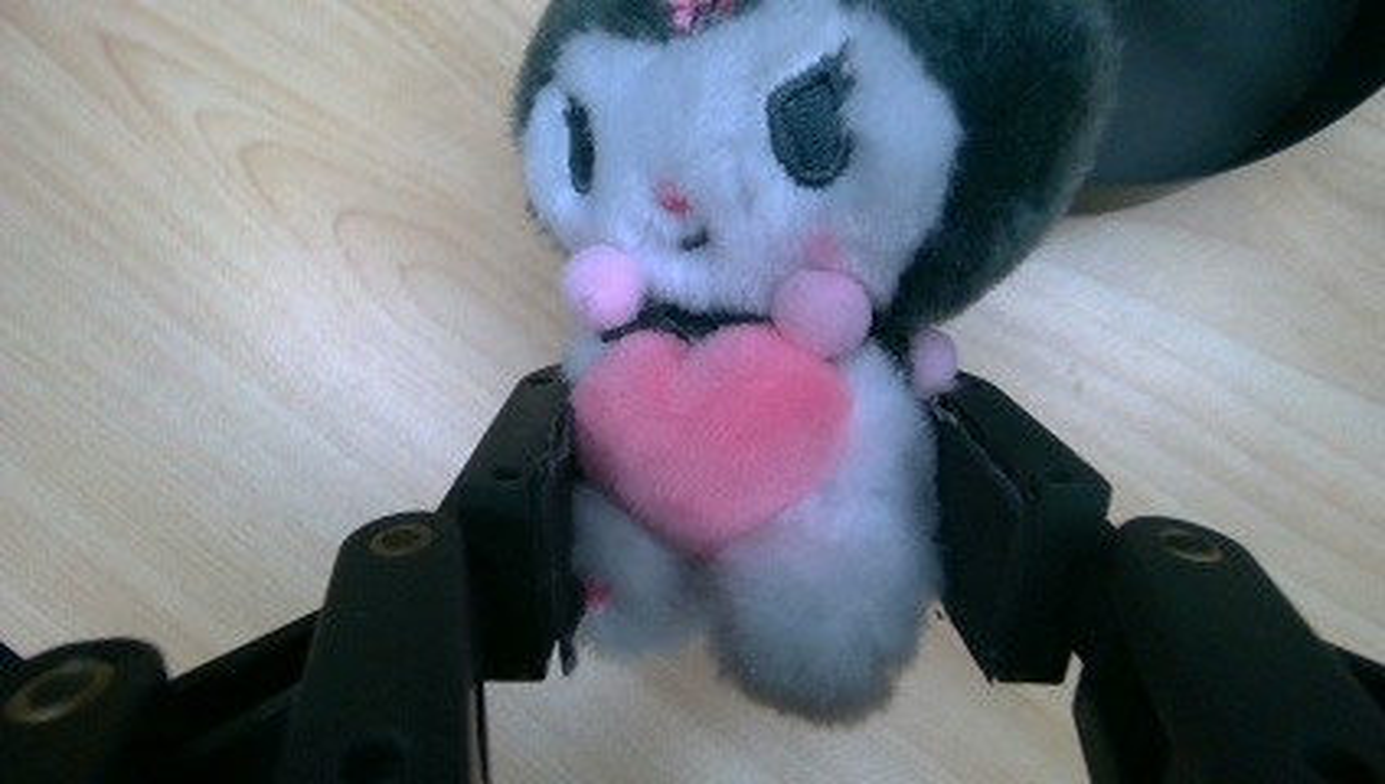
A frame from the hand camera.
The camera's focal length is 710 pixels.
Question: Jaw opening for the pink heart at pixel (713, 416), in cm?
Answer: I'd say 2.6 cm.

